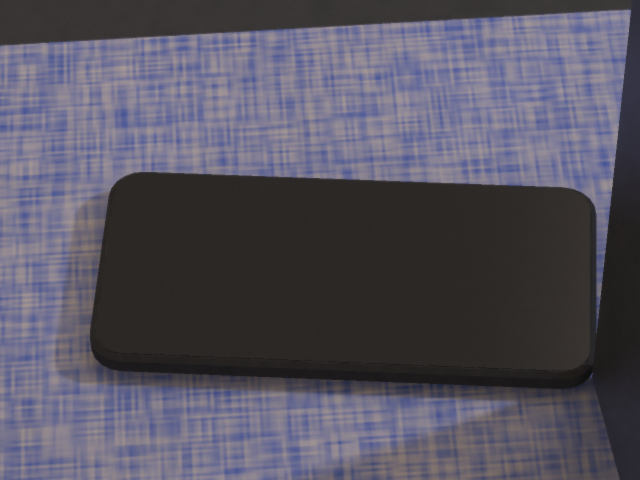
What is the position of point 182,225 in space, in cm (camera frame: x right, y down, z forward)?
(-4.3, -0.5, 86.5)

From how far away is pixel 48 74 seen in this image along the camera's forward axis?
3.004ft

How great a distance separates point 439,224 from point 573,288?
0.048 metres

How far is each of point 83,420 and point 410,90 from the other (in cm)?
16.4

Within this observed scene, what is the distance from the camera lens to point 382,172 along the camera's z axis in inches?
34.94

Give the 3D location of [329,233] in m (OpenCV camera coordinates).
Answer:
(0.003, -0.002, 0.862)

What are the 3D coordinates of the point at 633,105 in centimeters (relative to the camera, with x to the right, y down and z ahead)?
(8.2, -3.5, 72.1)

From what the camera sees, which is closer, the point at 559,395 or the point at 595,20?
the point at 559,395

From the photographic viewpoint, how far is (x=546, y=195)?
2.854 feet

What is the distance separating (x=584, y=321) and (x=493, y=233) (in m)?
0.043

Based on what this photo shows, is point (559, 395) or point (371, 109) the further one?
point (371, 109)

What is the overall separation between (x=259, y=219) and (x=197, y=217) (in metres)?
0.019

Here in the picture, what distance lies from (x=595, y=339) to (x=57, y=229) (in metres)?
0.174

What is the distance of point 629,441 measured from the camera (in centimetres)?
79.1

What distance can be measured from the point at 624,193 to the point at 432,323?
110mm

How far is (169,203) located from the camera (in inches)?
34.27

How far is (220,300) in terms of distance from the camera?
2.778ft

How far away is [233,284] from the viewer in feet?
2.790

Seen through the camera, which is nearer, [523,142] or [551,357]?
[551,357]

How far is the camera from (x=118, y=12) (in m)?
1.790

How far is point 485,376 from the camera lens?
2.722ft
